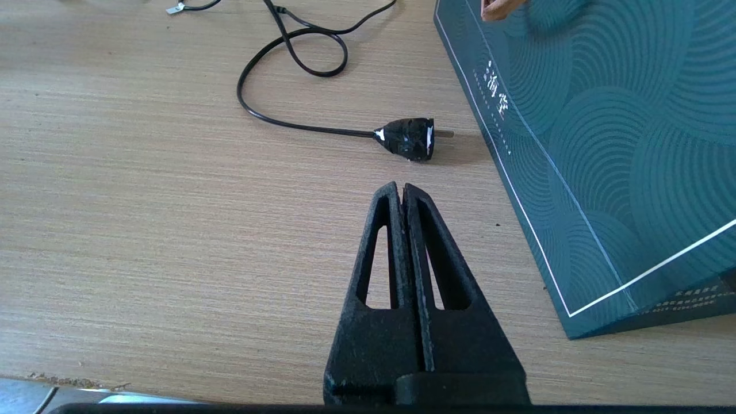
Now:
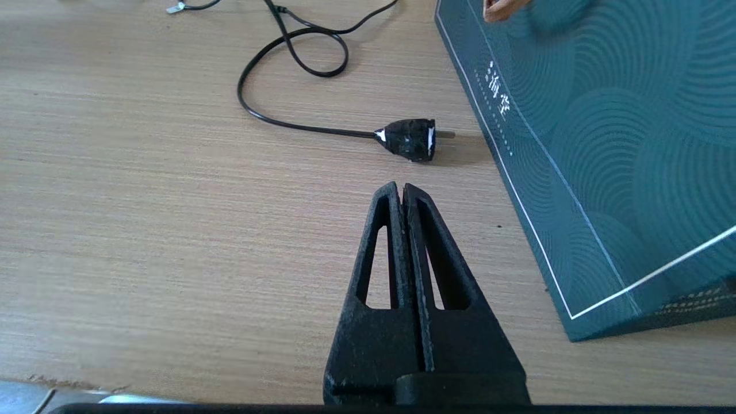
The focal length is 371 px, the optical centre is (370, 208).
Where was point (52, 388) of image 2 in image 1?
[53, 386]
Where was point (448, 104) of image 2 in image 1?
[446, 104]
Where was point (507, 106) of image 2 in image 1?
[505, 105]
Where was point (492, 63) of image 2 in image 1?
[490, 63]
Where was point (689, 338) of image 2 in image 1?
[687, 336]
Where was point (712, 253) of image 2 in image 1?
[707, 250]
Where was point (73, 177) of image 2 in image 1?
[74, 177]
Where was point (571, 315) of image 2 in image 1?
[569, 313]
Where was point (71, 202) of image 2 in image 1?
[72, 201]
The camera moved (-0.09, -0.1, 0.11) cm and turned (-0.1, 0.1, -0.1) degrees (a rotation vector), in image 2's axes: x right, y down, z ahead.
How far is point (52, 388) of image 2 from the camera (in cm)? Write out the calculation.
Same point in image 1: (53, 386)
Lens distortion: small
Corrected for the turn = (53, 386) rotated by (0.1, -0.1, 0.1) degrees = (52, 385)
Parallax in y = 385 - 388 = -3 px, too small to triangulate
Depth ≈ 19.1 cm
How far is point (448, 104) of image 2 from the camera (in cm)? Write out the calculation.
Same point in image 1: (446, 104)
Lens distortion: small
Corrected for the turn = (446, 104) rotated by (0.1, -0.1, 0.1) degrees = (446, 103)
Parallax in x = 446 - 448 = -2 px, too small to triangulate
Depth ≈ 30.3 cm
